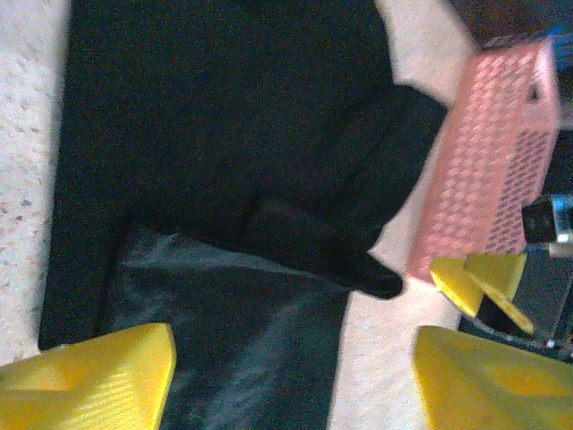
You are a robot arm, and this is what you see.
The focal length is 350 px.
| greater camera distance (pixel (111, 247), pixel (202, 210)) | pixel (202, 210) |
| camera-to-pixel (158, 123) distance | 0.180 meters |
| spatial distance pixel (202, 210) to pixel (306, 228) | 0.081 meters |
